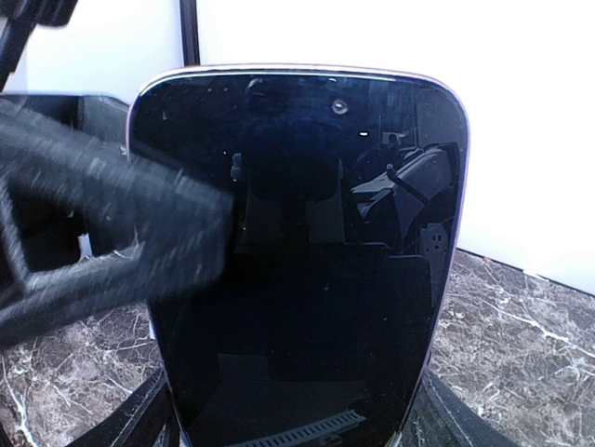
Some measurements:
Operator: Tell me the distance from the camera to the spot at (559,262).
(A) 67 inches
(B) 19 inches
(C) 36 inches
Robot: (B)
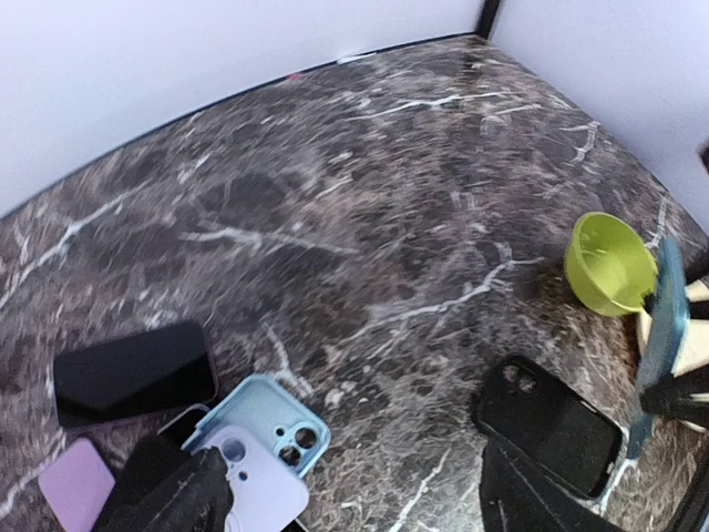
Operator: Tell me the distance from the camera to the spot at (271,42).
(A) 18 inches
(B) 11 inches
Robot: (A)
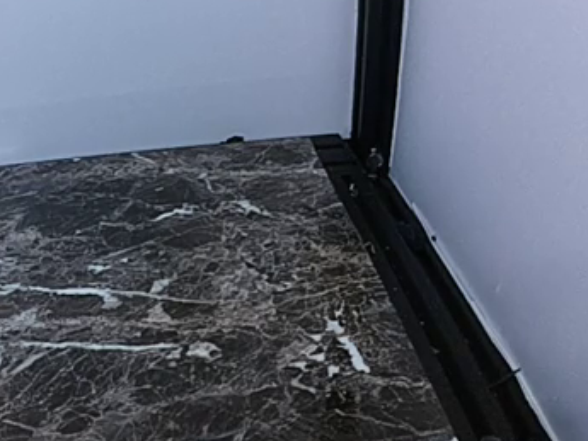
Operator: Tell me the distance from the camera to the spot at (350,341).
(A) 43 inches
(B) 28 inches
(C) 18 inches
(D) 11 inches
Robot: (D)
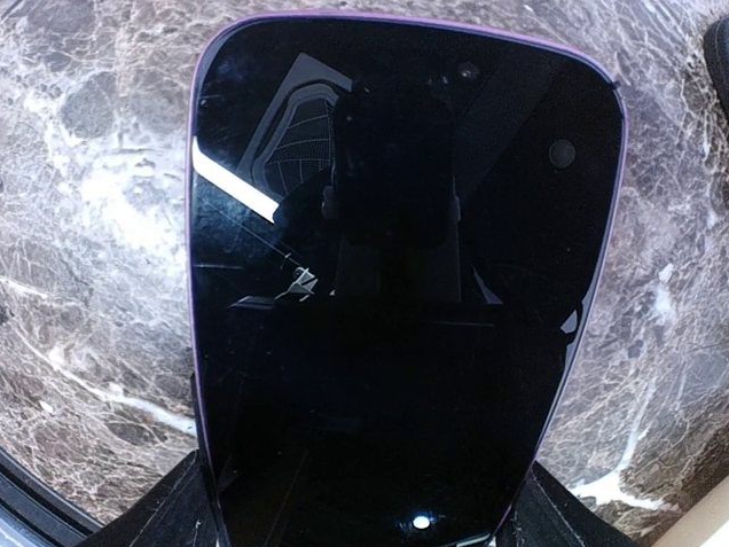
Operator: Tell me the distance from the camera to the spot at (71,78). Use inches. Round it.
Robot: 3 inches
